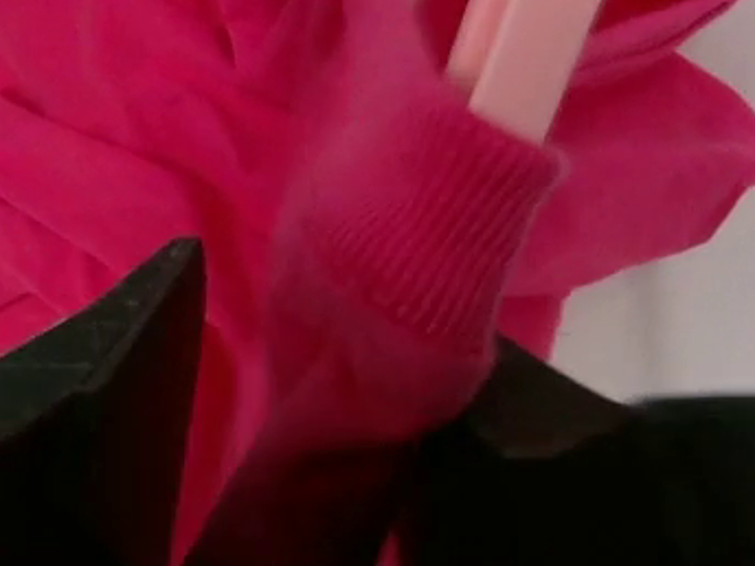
Q: How far must the end effector move forward until its tips are level with the red cloth at (139, 53)? Use mm.
A: Still 150mm.
Q: Is the gripper to the left of the red cloth at (139, 53) in the image? Write 1 for yes and 0 for no.
A: 0
